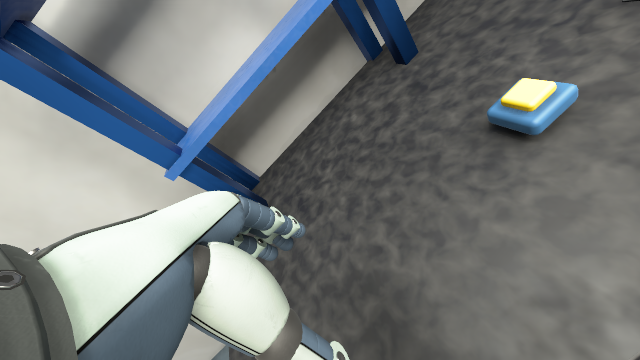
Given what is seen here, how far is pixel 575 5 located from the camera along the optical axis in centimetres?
54.8

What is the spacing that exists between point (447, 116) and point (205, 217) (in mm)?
671

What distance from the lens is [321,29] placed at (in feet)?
3.39

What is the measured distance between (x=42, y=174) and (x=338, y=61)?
1302 mm

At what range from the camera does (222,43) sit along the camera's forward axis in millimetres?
927

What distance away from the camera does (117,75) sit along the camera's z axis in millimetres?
858

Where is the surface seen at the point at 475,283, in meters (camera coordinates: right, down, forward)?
(0.260, 0.173, 0.395)

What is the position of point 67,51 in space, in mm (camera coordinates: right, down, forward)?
(-741, -377, 693)

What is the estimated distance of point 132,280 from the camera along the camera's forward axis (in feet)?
0.17

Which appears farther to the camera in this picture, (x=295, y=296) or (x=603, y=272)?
(x=295, y=296)

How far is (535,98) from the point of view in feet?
1.35

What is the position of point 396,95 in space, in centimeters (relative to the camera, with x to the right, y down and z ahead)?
(25.8, -28.5, 79.6)

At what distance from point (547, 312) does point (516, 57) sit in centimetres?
56.7

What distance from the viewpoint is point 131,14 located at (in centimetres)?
79.7

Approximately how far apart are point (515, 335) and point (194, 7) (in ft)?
4.01

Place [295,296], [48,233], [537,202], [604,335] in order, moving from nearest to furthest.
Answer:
[604,335]
[537,202]
[295,296]
[48,233]

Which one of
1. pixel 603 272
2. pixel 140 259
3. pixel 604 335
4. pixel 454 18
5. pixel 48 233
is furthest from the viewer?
pixel 48 233

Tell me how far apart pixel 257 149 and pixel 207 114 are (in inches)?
15.16

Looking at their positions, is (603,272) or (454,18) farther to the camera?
(454,18)

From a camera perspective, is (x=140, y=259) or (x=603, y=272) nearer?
(x=140, y=259)

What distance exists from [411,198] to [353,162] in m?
0.25

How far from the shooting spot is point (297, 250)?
0.71 m

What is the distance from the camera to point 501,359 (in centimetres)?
33.1
